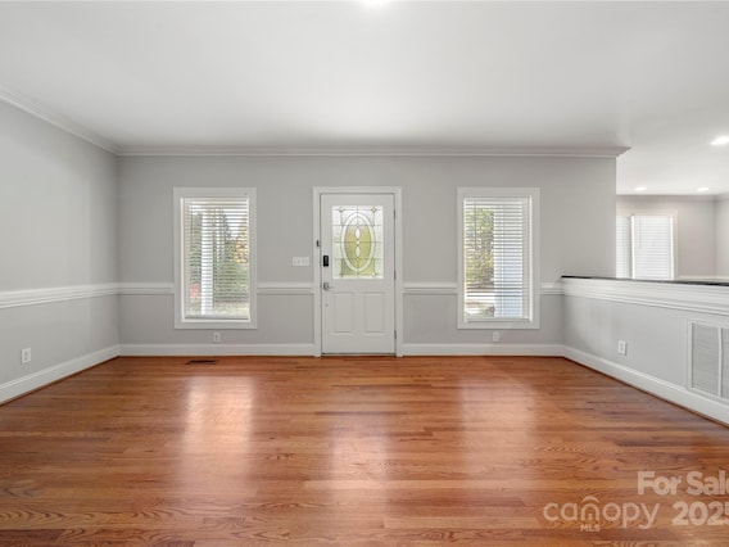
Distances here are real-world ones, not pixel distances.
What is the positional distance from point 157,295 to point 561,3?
5.04 meters

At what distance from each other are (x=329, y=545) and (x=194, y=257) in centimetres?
421

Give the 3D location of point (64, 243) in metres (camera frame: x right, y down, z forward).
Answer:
(-3.16, -0.32, 4.12)

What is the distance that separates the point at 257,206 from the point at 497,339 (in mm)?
3543

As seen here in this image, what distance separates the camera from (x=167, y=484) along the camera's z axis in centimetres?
210

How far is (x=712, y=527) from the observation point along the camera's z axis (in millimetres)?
1804

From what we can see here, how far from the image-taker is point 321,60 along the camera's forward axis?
288 centimetres

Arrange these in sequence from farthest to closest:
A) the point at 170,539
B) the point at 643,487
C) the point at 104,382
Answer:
the point at 104,382
the point at 643,487
the point at 170,539

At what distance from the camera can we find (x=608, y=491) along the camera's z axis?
2056 mm

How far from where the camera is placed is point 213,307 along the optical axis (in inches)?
200

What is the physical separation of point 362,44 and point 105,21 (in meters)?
1.60

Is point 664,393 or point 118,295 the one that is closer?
point 664,393

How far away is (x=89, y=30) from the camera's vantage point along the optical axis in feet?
8.19

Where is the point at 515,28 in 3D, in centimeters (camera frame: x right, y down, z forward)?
(96, -155, 252)

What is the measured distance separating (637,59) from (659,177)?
4980 millimetres

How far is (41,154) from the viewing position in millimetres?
3831

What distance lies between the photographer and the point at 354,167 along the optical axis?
5081 mm

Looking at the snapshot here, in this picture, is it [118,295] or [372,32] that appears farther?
[118,295]

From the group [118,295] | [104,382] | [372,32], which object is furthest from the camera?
[118,295]

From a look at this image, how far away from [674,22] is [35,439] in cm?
495

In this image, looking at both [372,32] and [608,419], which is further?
[608,419]

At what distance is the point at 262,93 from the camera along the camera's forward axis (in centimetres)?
340

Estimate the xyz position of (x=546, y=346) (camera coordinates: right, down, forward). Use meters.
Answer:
(2.36, 0.94, 5.15)
